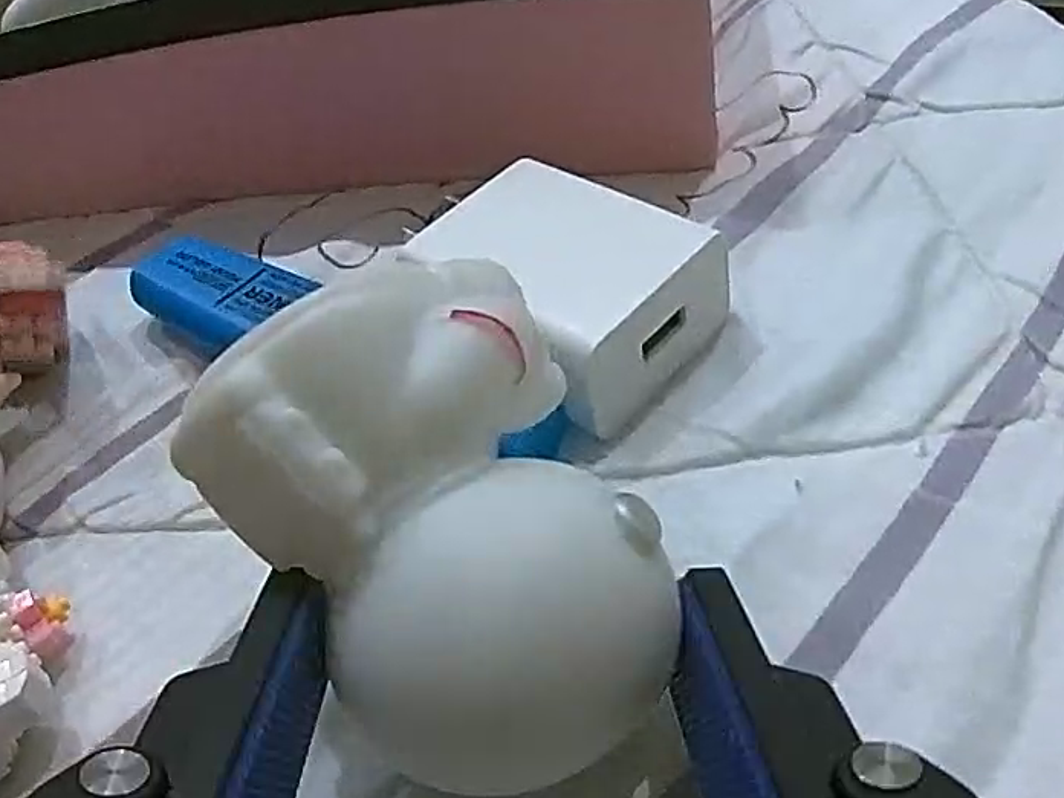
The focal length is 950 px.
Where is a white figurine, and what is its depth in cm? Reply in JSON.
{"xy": [506, 604], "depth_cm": 9.9}
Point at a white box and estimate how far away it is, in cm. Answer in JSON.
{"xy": [626, 286], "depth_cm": 15.5}
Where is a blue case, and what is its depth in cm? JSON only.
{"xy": [201, 286], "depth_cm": 18.9}
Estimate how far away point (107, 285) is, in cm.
21.8
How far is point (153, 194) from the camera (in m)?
0.238
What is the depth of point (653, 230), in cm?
16.5
